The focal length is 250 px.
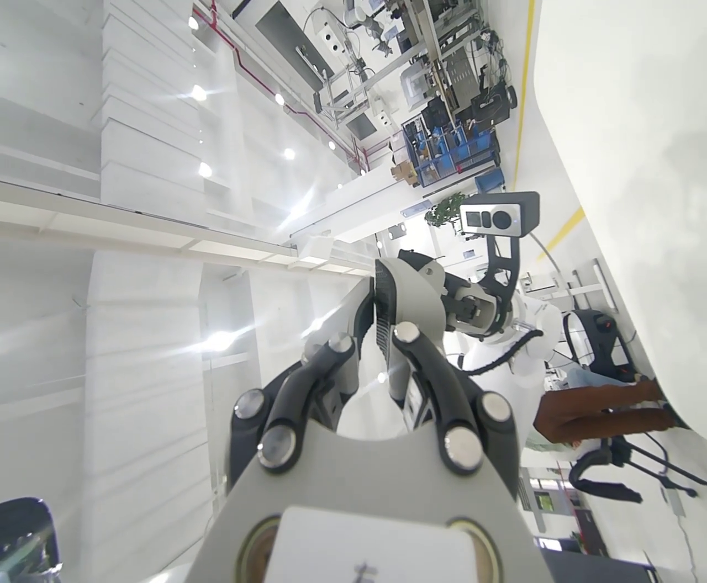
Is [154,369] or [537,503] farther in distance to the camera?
[537,503]

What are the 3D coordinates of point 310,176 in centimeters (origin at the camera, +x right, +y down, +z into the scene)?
(-168.4, -249.3, 638.3)

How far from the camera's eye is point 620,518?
126.14 inches

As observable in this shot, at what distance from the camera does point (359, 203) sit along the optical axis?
5992 mm

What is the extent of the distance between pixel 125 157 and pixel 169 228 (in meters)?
1.00

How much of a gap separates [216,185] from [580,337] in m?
5.63

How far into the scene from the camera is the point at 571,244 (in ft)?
8.93

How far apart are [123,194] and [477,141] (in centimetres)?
563.1

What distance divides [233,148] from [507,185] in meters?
5.36

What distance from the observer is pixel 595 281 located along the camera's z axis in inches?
94.76

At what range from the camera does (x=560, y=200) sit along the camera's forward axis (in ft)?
8.59

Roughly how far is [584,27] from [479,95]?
154.50 inches

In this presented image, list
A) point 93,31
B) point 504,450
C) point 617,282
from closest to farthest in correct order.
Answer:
point 504,450 < point 617,282 < point 93,31

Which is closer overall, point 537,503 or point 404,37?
point 404,37

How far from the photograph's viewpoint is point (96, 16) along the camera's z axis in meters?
3.35

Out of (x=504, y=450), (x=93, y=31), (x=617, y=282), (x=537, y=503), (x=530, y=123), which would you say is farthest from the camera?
(x=537, y=503)

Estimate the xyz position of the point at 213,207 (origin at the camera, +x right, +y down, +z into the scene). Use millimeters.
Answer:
(-2862, -1150, 4349)

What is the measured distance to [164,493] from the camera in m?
3.37

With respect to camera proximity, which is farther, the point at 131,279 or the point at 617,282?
the point at 131,279

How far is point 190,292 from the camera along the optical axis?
402.0cm

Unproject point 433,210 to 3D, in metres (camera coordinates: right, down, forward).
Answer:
(1.452, -1.554, 6.106)

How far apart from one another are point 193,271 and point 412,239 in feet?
17.95

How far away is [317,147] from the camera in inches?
257.41
